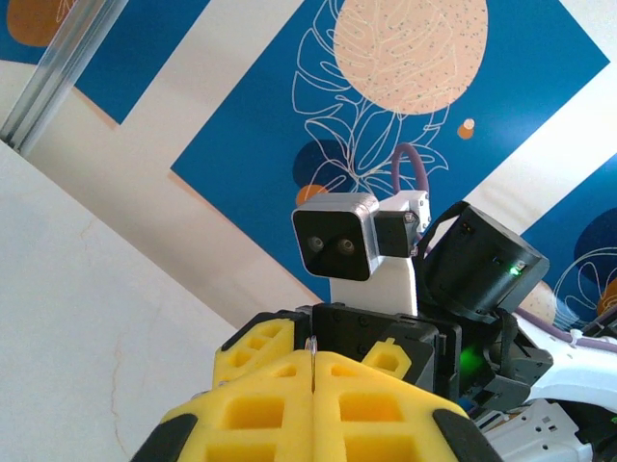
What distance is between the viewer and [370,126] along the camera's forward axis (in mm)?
637

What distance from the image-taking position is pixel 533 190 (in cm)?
65.1

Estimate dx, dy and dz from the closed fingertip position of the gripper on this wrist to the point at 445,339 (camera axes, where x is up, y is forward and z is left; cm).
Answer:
(-1.9, 9.3, -6.6)

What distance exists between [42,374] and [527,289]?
1.513 ft

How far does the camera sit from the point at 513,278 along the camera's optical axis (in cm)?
23.5

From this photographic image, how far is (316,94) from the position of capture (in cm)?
62.7

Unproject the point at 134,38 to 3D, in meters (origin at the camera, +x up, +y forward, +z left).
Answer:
(0.316, 0.616, 0.286)

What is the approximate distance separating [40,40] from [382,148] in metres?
0.558

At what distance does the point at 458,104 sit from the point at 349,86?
0.595 feet

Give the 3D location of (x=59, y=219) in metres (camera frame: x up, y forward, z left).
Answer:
(0.016, 0.570, 0.379)

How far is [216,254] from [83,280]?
0.242 metres

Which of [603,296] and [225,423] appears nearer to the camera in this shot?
[225,423]

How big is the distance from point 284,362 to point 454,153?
24.90 inches

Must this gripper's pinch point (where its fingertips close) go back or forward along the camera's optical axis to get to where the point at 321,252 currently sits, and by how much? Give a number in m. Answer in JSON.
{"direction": "forward", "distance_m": 0.108}

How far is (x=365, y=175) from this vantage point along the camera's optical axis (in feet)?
2.168

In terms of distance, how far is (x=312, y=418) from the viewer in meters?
0.062

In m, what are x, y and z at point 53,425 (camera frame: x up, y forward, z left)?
(-0.190, 0.364, 0.248)

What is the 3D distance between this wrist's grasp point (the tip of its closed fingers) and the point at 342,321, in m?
0.111

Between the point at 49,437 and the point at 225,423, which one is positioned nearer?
the point at 225,423

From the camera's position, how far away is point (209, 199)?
689 millimetres

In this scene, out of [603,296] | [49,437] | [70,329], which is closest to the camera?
[49,437]

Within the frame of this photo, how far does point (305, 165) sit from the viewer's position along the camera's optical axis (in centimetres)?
66.1

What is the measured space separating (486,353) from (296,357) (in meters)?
0.228

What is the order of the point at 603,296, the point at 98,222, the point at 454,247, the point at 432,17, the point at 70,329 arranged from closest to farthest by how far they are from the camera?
the point at 454,247, the point at 70,329, the point at 432,17, the point at 98,222, the point at 603,296

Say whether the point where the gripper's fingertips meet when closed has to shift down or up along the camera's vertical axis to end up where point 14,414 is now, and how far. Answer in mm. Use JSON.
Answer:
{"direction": "down", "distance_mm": 136}

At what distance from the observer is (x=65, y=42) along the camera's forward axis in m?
0.597

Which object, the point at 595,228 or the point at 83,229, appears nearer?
the point at 83,229
